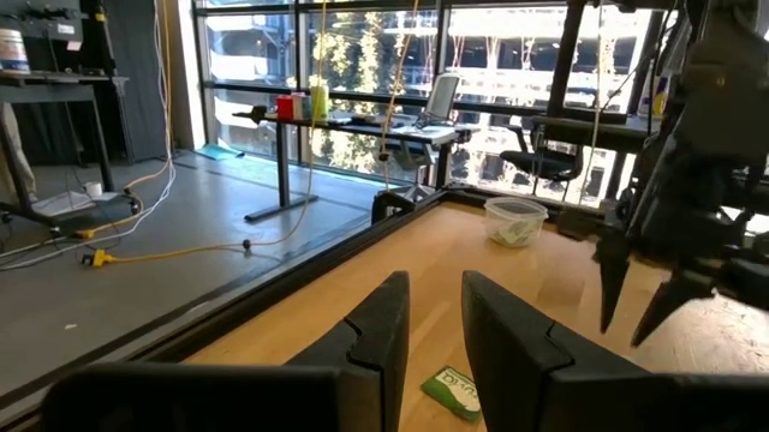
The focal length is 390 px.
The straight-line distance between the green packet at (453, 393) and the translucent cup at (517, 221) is 33.9 cm.
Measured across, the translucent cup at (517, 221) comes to 8.8 cm.
